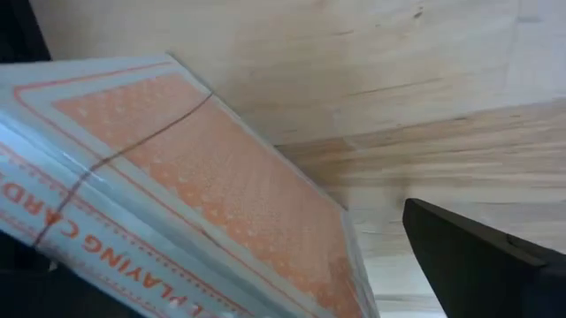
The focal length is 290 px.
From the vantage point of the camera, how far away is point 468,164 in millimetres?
104

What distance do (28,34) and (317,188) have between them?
10.9 cm

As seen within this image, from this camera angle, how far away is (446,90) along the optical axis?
3.71 inches

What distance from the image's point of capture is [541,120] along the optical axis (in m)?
0.096

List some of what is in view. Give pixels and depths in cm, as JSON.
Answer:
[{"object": "red-and-white card pack", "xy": [203, 194], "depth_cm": 6.2}]

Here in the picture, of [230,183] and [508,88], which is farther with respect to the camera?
[508,88]

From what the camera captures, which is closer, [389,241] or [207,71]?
[207,71]

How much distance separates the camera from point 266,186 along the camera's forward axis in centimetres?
8.3

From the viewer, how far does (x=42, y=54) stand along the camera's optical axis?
0.095 metres

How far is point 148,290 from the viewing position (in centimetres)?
5.3

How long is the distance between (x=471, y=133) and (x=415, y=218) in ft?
0.118

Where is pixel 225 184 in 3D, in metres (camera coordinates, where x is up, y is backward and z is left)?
(-0.005, -0.070, 0.014)

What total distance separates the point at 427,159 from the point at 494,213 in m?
0.038

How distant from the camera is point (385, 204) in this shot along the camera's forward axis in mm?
113

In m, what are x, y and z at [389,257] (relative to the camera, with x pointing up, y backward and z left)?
(-0.041, -0.123, -0.045)

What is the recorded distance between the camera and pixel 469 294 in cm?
7.5

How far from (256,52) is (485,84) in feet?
0.248

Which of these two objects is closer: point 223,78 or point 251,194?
point 251,194
